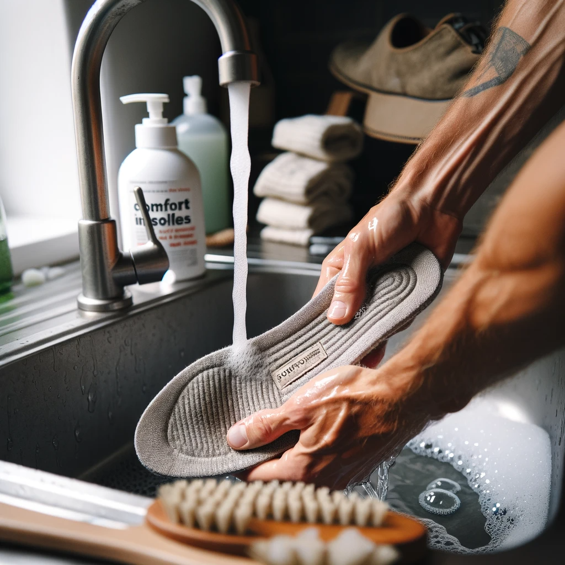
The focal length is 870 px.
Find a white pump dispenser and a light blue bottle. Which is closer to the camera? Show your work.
White pump dispenser: at (163, 192), depth ≈ 85.8 cm
Light blue bottle: at (205, 153), depth ≈ 102.3 cm
Comparison: 85.8 < 102.3
Closer to the camera: white pump dispenser
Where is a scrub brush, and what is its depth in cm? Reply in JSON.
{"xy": [263, 505], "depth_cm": 53.4}
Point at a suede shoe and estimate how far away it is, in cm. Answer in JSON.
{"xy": [409, 73], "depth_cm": 99.0}
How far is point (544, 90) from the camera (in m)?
0.764
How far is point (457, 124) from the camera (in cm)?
80.0
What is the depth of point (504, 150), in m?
0.796
